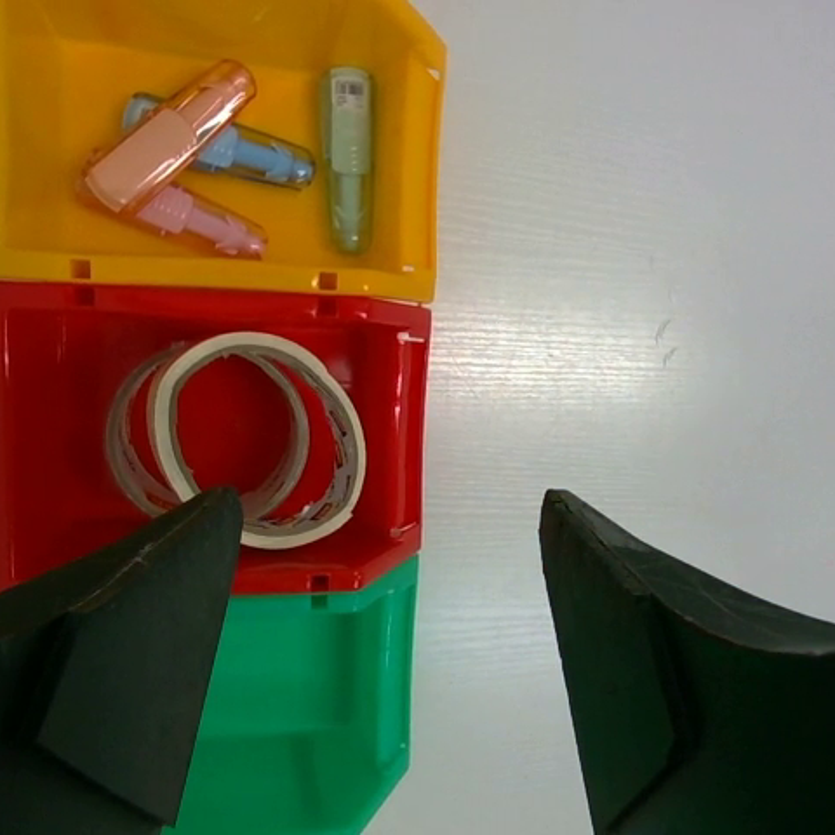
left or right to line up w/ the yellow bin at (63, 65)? left
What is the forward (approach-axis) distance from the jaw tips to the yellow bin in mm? 226
